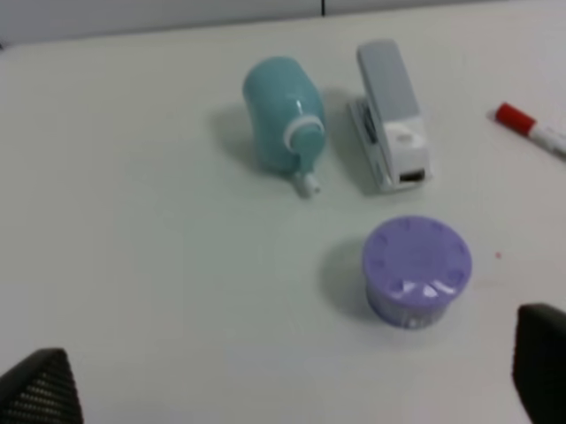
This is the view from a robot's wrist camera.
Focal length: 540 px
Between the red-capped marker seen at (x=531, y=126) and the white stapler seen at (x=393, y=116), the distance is 15.2 cm.
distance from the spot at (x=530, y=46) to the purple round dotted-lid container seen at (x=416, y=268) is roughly 37.9 cm
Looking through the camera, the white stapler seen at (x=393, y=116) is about 44.9 cm away.
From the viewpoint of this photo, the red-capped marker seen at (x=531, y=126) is 50.8 cm away.
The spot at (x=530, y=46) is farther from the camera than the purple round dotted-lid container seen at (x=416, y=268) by 24.2 cm.
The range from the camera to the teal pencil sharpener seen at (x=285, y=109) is 43.6 cm.
